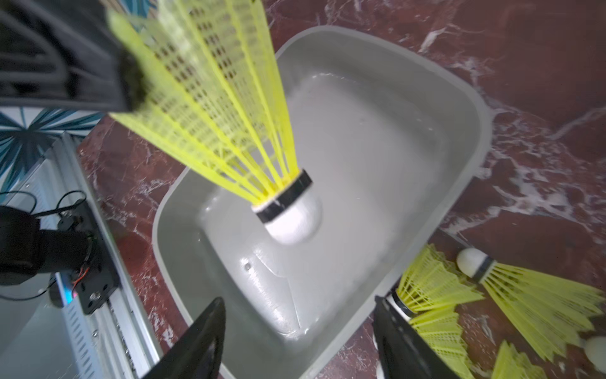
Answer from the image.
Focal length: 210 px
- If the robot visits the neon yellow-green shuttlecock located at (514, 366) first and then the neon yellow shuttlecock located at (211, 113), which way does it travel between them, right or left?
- left
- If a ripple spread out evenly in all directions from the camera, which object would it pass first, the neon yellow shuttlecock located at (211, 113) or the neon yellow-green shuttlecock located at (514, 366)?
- the neon yellow shuttlecock
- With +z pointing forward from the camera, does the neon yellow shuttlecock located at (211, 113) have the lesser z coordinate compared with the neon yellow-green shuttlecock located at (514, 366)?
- yes
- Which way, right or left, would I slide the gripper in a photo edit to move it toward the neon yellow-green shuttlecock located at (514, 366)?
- right
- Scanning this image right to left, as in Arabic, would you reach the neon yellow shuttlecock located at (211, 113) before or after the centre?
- after
